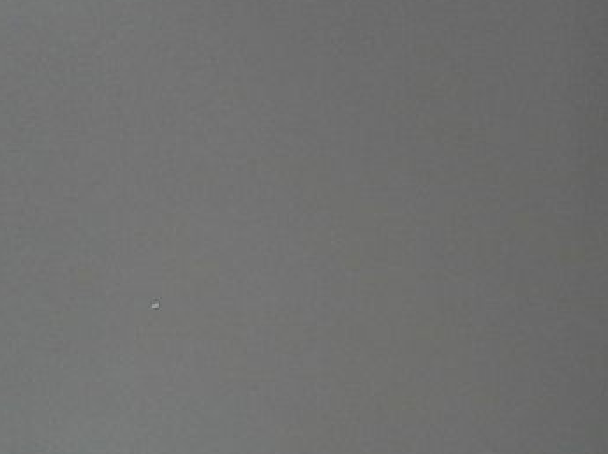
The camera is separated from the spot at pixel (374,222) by 354 mm.
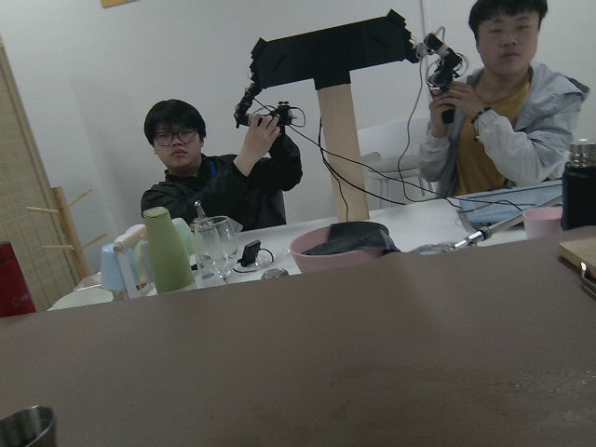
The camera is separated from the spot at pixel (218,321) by 603 mm.
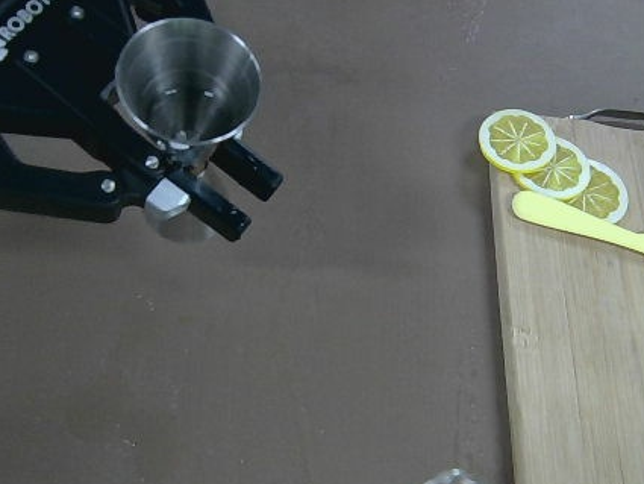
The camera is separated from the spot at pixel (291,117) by 535 mm.
